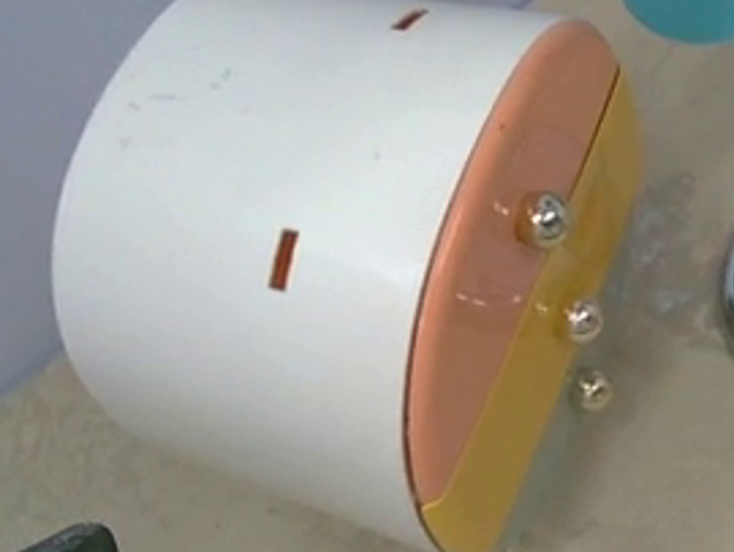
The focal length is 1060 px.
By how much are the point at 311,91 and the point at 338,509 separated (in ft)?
0.547

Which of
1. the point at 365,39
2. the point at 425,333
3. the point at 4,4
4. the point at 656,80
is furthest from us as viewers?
the point at 656,80

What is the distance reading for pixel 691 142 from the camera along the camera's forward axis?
2.129ft

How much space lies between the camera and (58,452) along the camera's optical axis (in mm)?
670

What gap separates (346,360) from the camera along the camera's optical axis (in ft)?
1.229

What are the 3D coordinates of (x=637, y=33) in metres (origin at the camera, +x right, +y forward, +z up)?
(0.181, 0.704, 0.161)

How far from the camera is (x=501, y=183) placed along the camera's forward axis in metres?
0.379

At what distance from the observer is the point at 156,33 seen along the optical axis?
45.5cm

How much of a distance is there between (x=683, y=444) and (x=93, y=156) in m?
0.331

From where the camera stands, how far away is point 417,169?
1.227 ft

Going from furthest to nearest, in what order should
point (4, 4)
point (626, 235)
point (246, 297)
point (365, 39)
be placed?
point (626, 235), point (4, 4), point (365, 39), point (246, 297)

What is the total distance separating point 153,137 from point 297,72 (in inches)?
2.42

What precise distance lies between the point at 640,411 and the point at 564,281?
15.1cm

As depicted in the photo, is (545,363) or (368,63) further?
(545,363)

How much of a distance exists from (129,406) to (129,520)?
0.194 m

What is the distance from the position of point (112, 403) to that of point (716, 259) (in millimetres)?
347

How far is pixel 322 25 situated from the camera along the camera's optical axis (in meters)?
0.435

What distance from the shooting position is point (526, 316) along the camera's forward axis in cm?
42.4

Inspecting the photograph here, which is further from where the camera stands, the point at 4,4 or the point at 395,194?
the point at 4,4

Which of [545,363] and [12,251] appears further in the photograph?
[12,251]

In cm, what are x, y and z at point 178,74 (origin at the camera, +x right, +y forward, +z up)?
(-7.3, 43.7, 7.9)

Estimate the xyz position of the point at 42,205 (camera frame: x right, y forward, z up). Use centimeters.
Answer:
(-18.8, 64.7, 4.0)

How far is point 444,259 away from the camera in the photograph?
1.178ft
